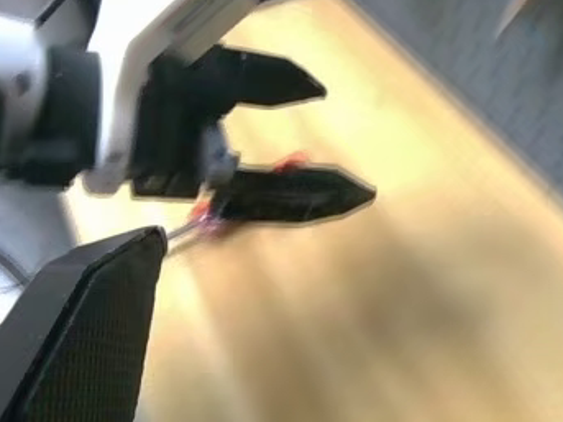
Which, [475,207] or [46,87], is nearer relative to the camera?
[46,87]

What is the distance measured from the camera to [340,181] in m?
0.322

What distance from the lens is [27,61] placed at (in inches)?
9.57

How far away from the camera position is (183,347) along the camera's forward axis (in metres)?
0.384

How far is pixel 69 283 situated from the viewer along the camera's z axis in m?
0.079

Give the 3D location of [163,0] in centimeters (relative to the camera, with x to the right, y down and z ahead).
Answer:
(-4.2, -7.6, 23.3)

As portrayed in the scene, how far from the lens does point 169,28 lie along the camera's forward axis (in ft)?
0.785

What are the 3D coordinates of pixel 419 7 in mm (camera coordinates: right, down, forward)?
(115, -171, 531)

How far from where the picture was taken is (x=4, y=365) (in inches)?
2.68

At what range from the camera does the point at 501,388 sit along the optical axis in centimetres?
34.3

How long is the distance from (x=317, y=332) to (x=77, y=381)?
313 mm

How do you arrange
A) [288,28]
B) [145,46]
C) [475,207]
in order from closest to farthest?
[145,46], [475,207], [288,28]

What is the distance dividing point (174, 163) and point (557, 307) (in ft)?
0.772

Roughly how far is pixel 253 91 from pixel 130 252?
0.754 ft

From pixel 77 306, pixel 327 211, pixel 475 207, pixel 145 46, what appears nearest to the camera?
pixel 77 306

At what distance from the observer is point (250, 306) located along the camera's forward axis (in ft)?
1.298

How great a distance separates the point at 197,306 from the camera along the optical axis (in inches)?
15.75

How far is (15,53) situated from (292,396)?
221mm

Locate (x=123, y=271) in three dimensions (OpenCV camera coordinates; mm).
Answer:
(-21, 8, 90)

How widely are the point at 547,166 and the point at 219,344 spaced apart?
0.809 feet

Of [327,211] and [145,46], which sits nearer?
[145,46]

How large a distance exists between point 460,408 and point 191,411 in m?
0.144

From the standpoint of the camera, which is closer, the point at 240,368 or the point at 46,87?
the point at 46,87
